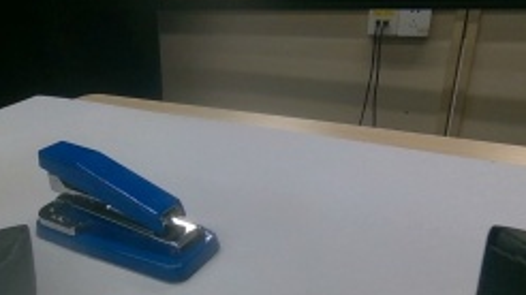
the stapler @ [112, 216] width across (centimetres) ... 6
